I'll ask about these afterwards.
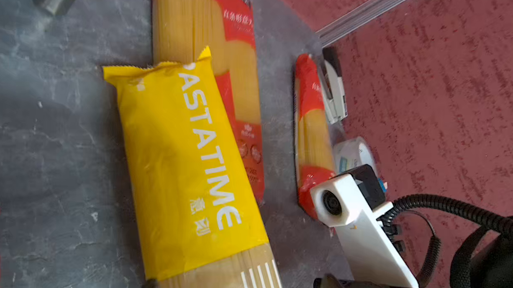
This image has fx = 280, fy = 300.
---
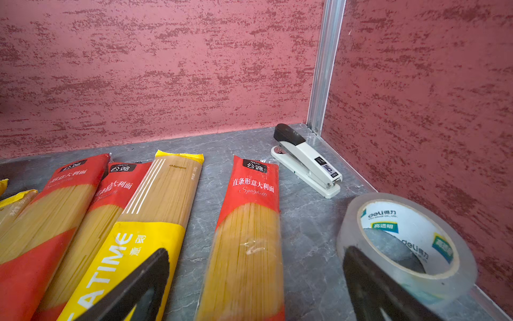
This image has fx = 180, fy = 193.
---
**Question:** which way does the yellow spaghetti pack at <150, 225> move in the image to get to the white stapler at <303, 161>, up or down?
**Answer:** Up.

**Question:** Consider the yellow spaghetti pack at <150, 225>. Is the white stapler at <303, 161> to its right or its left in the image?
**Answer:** Right.

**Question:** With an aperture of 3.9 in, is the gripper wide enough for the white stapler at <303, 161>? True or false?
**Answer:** True.

